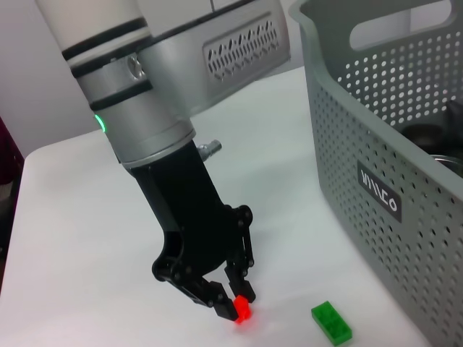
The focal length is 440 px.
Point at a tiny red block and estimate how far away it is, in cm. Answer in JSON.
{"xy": [241, 303], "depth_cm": 35.4}
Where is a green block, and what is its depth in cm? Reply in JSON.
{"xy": [331, 323], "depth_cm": 33.2}
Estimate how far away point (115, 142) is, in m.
0.267
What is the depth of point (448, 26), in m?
0.440
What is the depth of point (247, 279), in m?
0.393
